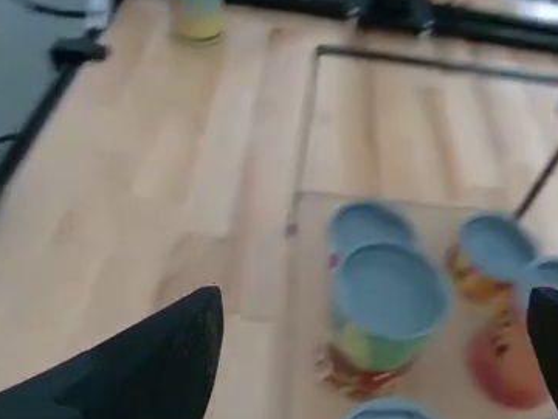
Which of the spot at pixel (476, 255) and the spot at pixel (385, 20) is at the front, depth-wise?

the spot at pixel (476, 255)

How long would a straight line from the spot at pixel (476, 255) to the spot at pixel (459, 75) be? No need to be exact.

38 centimeters

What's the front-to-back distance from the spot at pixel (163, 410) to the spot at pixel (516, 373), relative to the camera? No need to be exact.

21 centimeters

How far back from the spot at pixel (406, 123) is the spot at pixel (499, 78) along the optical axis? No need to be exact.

9 centimeters

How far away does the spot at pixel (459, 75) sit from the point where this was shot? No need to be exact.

65 centimeters

